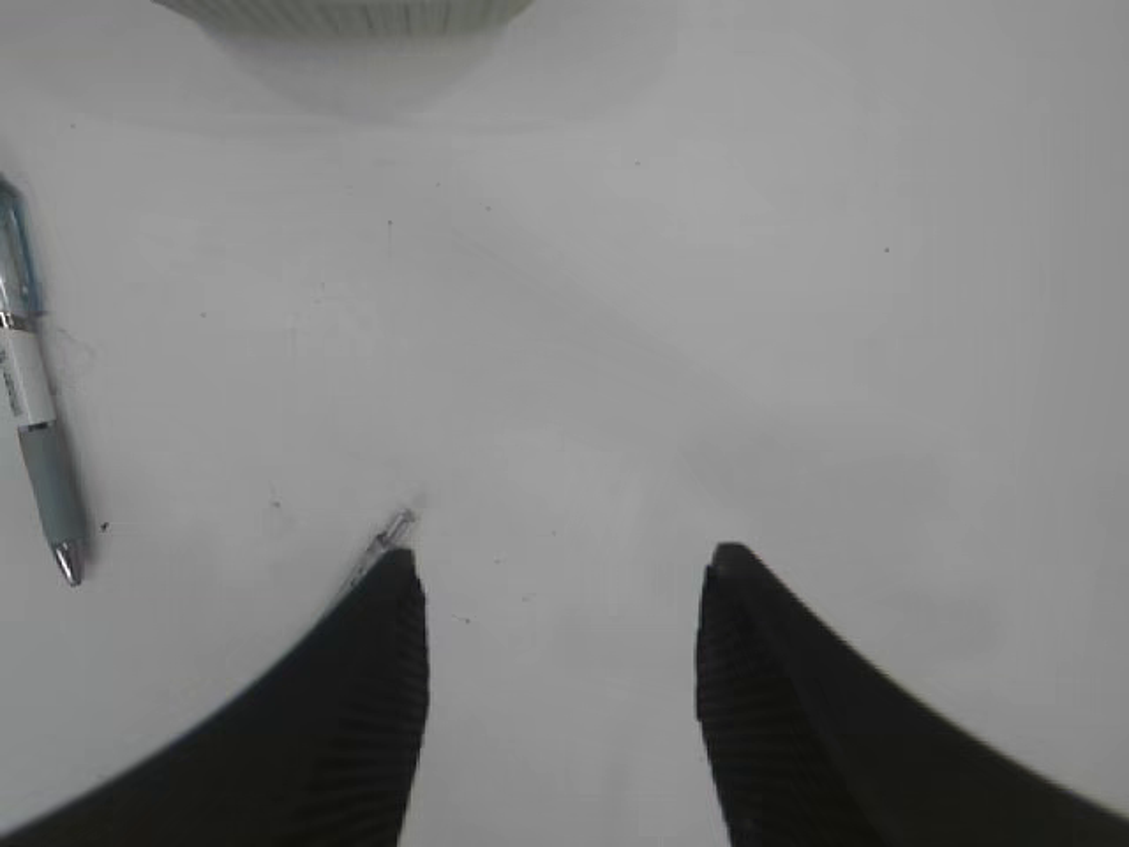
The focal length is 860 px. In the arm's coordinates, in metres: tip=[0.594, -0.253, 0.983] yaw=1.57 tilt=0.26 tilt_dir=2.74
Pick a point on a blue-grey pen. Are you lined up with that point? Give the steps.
Blue-grey pen: pixel (22, 360)
Going straight down, the gripper lands at: (492, 360)
Error right in the picture ~ -0.151 m
Error up in the picture ~ 0.004 m
Picture right, in the arm's axes = (cos(yaw), sin(yaw)) = (cos(1.57), sin(1.57)) = (0.001, 1.000)
Picture up, in the arm's axes = (-sin(yaw), cos(yaw)) = (-1.000, 0.001)
Move = error right * picture right + error up * picture up = -0.151 * (0.001, 1.000) + 0.004 * (-1.000, 0.001) = (-0.004, -0.151) m
New position = tip + move = (0.594, -0.253) + (-0.004, -0.151) = (0.590, -0.404) m
Length of the move = sqrt((-0.004)**2 + (-0.151)**2) = 0.151 m
Lined up (within 0.02 m)? 0.151 >= 0.02, so no
